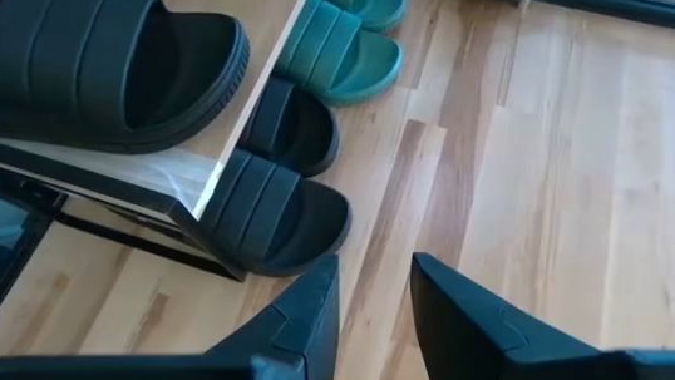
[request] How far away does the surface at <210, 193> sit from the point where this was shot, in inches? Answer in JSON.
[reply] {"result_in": 10.9}
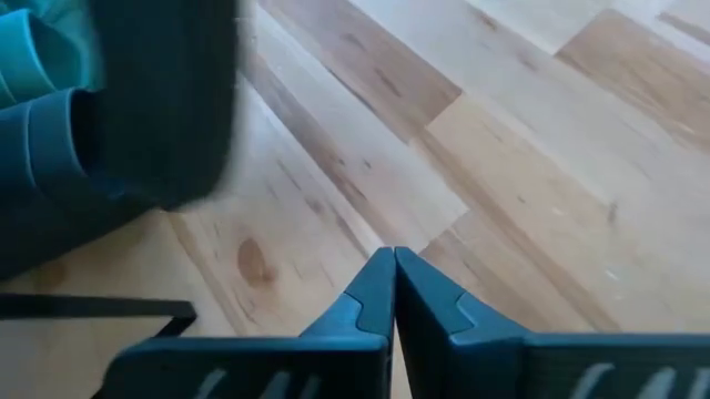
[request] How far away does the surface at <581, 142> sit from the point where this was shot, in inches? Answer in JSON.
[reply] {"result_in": 6.8}
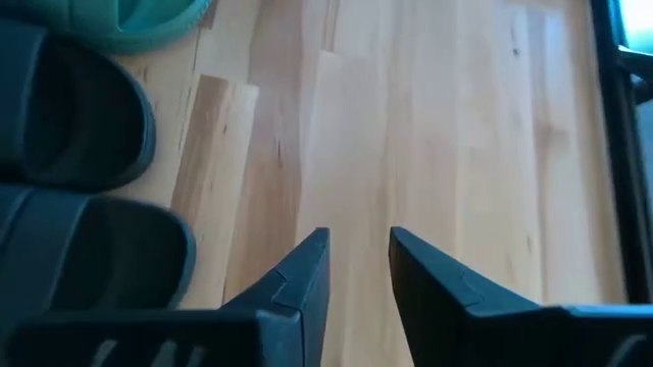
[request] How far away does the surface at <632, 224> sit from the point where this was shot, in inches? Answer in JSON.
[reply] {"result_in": 12.5}
